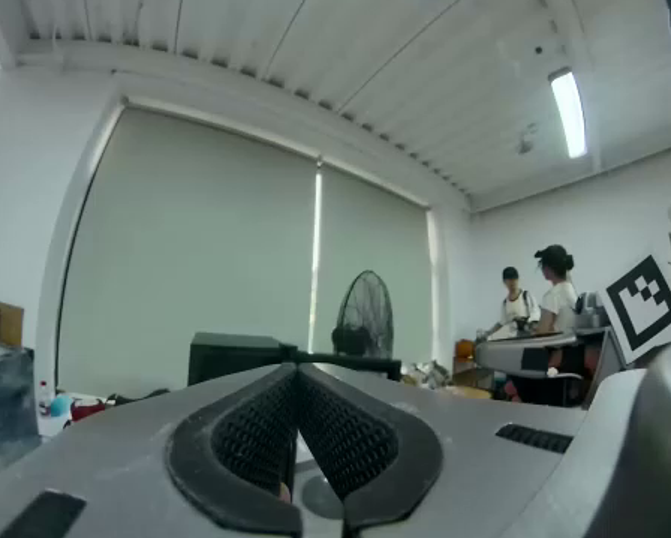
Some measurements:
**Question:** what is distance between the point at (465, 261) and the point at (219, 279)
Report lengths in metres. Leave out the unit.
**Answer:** 3.25

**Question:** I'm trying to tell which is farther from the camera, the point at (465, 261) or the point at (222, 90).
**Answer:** point at (465, 261)

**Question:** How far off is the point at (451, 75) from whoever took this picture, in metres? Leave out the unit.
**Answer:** 1.43

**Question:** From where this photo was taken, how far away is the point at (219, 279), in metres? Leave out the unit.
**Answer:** 1.39

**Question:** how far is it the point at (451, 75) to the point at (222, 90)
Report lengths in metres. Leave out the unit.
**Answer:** 1.85

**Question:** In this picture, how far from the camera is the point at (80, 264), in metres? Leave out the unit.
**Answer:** 0.83

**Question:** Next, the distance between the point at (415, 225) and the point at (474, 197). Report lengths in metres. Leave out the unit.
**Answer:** 1.53

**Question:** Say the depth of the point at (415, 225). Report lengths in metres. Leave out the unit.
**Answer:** 2.89

